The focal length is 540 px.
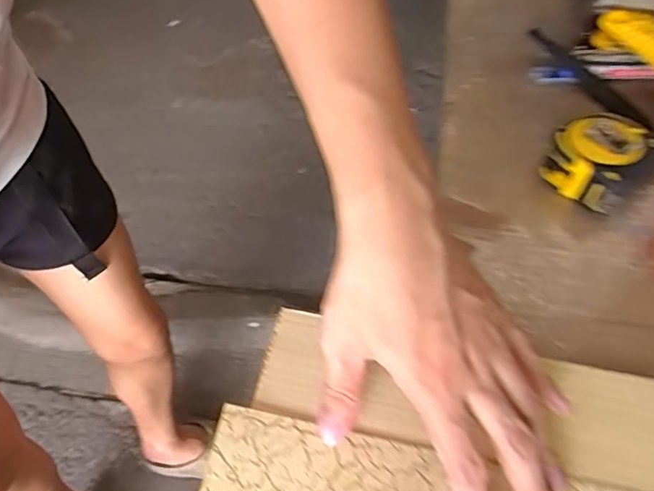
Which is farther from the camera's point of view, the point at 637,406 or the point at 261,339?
the point at 261,339

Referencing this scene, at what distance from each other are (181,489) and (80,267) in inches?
24.73

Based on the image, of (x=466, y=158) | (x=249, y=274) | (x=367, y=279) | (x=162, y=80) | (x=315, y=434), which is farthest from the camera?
(x=162, y=80)

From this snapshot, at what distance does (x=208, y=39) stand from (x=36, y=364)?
4.530ft

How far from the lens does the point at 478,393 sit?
0.272 meters

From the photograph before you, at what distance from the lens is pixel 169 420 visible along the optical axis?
0.917 m

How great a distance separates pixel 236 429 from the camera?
1.001 feet

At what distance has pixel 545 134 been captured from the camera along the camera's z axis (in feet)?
1.508

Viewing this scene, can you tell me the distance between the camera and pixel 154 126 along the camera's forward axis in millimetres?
1570

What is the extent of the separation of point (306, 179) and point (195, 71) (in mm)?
668

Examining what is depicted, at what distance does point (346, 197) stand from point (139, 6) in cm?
214.8

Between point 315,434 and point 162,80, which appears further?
point 162,80

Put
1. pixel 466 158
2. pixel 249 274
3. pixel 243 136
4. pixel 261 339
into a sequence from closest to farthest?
1. pixel 466 158
2. pixel 261 339
3. pixel 249 274
4. pixel 243 136

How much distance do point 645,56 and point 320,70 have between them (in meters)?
0.335

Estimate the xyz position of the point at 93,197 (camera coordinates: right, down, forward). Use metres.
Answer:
(-0.246, -0.050, 0.543)

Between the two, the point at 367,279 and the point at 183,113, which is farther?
the point at 183,113

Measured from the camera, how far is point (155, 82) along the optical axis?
5.633 feet

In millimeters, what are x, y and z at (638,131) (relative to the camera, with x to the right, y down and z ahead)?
(217, -80, 406)

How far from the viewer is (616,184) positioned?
1.259 ft

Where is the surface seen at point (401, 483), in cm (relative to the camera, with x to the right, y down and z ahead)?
(3.9, 12.7, 29.3)

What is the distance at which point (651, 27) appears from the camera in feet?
1.518

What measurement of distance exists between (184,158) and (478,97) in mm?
1141

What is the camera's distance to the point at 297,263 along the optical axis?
126.8 cm
